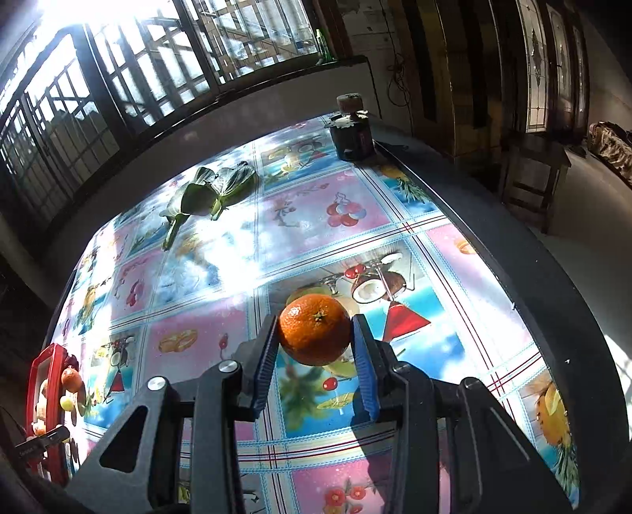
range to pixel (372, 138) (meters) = 0.33
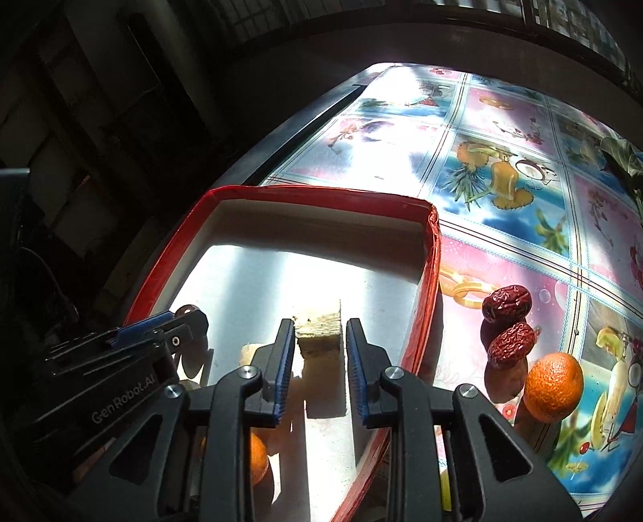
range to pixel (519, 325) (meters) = 0.09
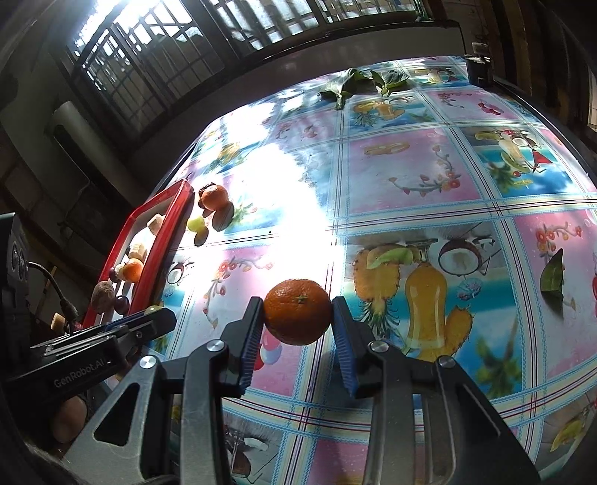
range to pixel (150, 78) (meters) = 1.20
